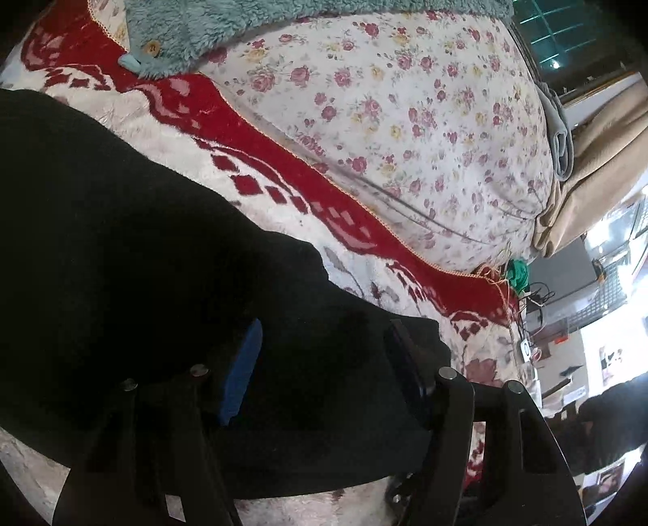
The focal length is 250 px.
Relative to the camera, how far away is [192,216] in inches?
4.44

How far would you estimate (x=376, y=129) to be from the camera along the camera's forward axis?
1.075 feet

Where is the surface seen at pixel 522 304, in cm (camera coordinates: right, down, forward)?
(69.2, 13.7, 64.1)

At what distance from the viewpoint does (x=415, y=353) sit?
85 millimetres

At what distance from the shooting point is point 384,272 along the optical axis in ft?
0.981

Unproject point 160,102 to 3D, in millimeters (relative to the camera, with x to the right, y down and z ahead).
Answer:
(-142, -143, 152)

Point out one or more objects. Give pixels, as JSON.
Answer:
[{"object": "black pants", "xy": [134, 259]}]

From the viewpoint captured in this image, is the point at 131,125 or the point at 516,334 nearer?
the point at 131,125

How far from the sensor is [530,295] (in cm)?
64.4

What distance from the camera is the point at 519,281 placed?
63.8 cm

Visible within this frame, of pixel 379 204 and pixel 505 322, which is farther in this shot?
pixel 505 322

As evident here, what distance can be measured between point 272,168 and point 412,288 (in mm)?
262

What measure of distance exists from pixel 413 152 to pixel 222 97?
30.3cm

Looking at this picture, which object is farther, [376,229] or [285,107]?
[376,229]

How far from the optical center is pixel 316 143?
0.321m

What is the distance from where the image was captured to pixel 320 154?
332 mm

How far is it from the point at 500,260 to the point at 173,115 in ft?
2.651

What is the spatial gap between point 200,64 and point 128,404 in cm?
35.0
